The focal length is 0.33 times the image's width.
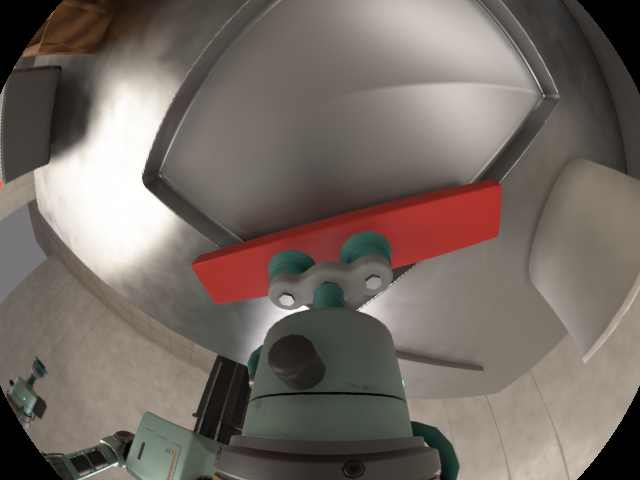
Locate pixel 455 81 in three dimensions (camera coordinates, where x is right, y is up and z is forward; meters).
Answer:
(0.120, 0.140, 0.123)

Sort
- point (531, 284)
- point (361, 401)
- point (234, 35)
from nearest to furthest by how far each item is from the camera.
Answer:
point (361, 401) < point (234, 35) < point (531, 284)

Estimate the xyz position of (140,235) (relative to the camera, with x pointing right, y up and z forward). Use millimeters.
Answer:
(-239, 6, 212)

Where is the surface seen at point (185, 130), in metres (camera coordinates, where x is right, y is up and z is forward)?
(-0.126, 0.103, 0.152)

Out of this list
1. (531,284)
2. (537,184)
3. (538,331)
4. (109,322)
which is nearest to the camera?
(537,184)

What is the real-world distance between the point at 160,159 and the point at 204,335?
285 mm

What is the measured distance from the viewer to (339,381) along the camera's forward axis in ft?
0.141

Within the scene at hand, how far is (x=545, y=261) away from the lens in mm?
169

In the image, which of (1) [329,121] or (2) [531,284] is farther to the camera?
(2) [531,284]

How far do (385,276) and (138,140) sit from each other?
0.894ft

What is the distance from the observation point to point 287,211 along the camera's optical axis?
19.0cm

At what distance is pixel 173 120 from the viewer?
5.36 inches

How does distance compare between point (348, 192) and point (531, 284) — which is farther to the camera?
point (531, 284)

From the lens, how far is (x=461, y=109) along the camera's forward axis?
135 millimetres

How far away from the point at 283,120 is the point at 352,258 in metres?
0.123

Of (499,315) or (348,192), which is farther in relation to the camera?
(499,315)

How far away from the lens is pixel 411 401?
3.902 feet

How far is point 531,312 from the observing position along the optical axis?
0.889ft

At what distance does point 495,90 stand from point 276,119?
0.704 ft

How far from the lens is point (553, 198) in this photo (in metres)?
0.153

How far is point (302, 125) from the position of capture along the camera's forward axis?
0.154m

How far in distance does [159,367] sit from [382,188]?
309.4 centimetres
